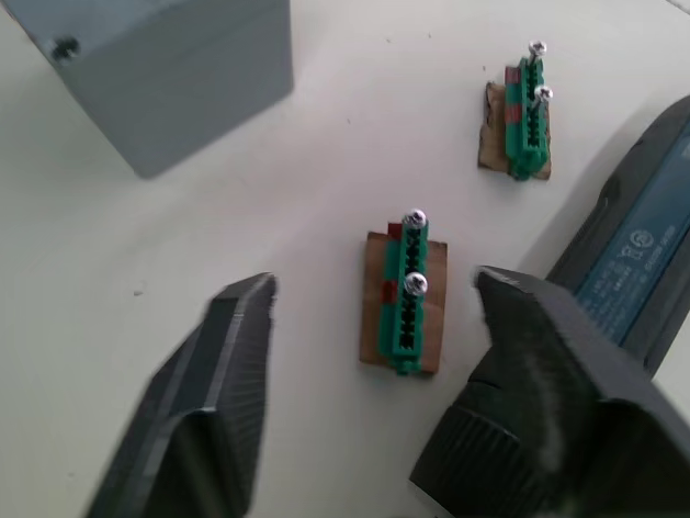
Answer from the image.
In this picture, how far from the camera is the green screw holder at x=405, y=293 (millimetres)? A rough figure will do. Tell me briefly.

Close to 128mm.

In this picture, how far from the camera is the spot at x=246, y=294 (millimetres)? A rough figure will do. Tell me briefly.

Close to 83mm.

In this picture, how far from the camera is the spot at x=549, y=310 (millimetres)? A rough figure will do. Tell me briefly.

Close to 73mm.

In this picture, how far from the camera is the spot at x=136, y=66 (millimetres)? A rough figure will do. Tell me briefly.

Close to 114mm.

In this picture, how far from the camera is the spot at x=224, y=122 (millimetres)? A rough figure will do. Tell me briefly.

Close to 157mm.

In this picture, how far from the camera is the spot at x=238, y=209 (millimetres)? A rough figure will do. Tell me briefly.

Close to 157mm.

